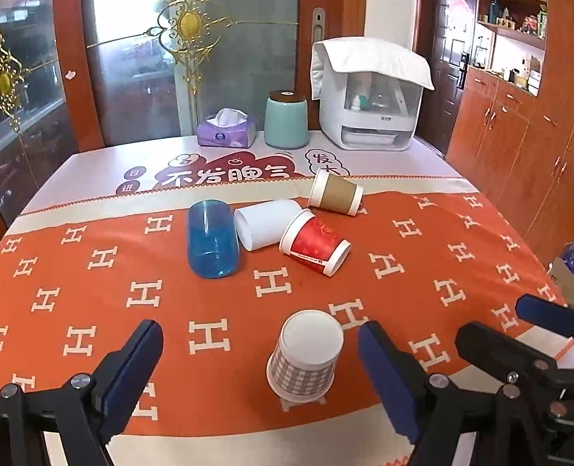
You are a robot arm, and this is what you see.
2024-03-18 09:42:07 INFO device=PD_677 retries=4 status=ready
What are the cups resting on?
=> They are on a table covered with an orange cloth that has a pale H-like pattern.
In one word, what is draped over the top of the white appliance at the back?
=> Towel
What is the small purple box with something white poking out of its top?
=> It looks like a box of tissues.
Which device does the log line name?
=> The log line names device PD_677.
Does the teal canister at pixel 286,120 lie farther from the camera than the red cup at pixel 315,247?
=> yes
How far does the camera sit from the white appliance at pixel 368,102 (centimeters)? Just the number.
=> 66
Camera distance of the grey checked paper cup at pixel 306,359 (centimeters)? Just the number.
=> 21
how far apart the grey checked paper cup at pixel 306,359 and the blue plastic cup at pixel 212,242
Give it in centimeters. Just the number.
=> 20
